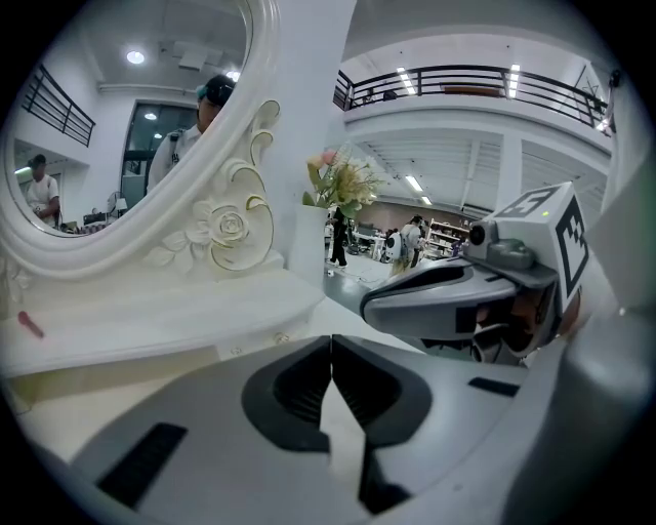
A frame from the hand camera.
Tell me how far into the scene the knob at <278, 338> sits, measured from the camera.
A: 634mm
B: 138mm
C: 381mm
D: 229mm
Answer:
D
Give me the direct distance from the surface at <433, 219> to the knob at <278, 338>.
A: 2560mm
B: 5411mm
C: 11437mm
Answer:
B
How long would a straight line from the surface at <275, 234> to the surface at <306, 329> be?
A: 215mm
B: 140mm
Answer:
A
Could you check if the surface at <428, 194> is closer to the camera than 8000mm?
A: Yes
B: No
Answer:
A
whats closer to the camera the surface at <433, 219> or the surface at <275, 234>
A: the surface at <433, 219>
B: the surface at <275, 234>
Answer:
B
How far away does the surface at <305, 207> sit from the point where this was shot?
A: 566mm
B: 1055mm
C: 303mm
Answer:
C
